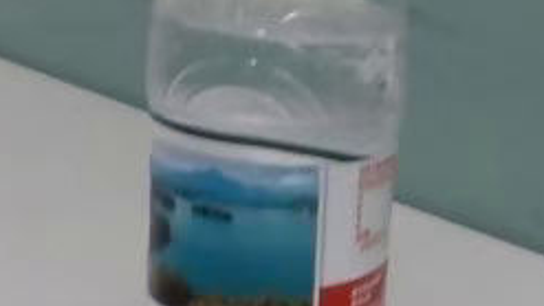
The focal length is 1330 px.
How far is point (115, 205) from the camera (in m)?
0.647
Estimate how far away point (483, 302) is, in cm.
57.0
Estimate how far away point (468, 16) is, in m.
0.638
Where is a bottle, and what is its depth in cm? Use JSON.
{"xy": [276, 64], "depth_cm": 30.4}
